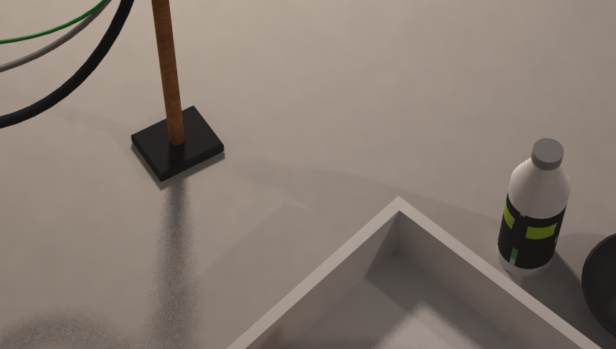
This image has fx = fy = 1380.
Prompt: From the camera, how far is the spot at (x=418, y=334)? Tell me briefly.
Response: Maybe 4.7 feet.

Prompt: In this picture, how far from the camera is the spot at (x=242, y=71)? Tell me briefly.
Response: 5.4 feet from the camera.

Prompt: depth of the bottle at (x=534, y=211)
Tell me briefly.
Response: The depth is 4.5 feet.

